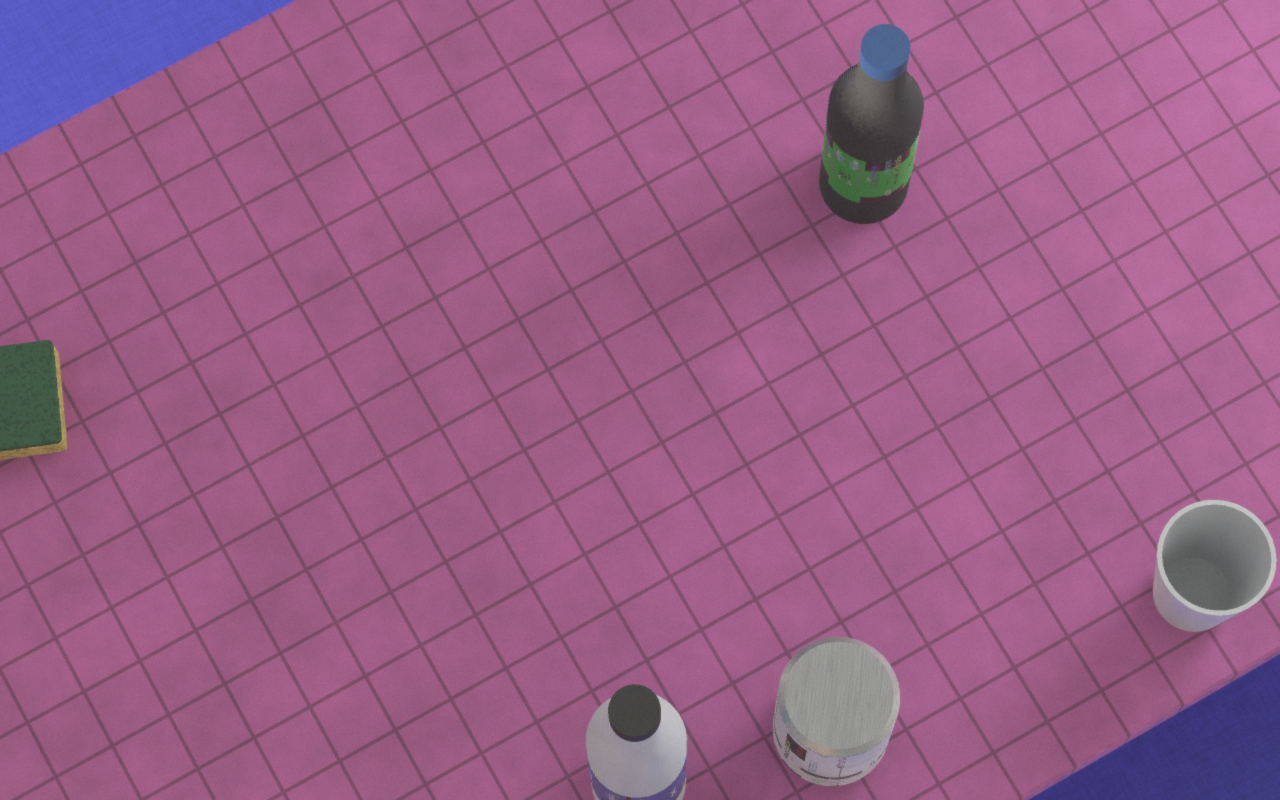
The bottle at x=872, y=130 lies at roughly 201 centimeters from the camera.
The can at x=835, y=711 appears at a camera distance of 195 centimeters.
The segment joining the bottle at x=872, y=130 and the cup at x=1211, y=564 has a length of 36 centimeters.
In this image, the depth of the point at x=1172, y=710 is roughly 206 centimeters.
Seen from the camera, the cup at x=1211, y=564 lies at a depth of 208 centimeters.
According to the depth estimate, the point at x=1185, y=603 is 198 centimeters from the camera.
